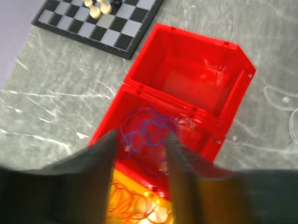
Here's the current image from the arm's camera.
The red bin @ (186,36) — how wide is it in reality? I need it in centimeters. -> 11.9
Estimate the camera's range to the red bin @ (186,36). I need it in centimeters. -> 29.2
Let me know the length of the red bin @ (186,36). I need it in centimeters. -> 17.9
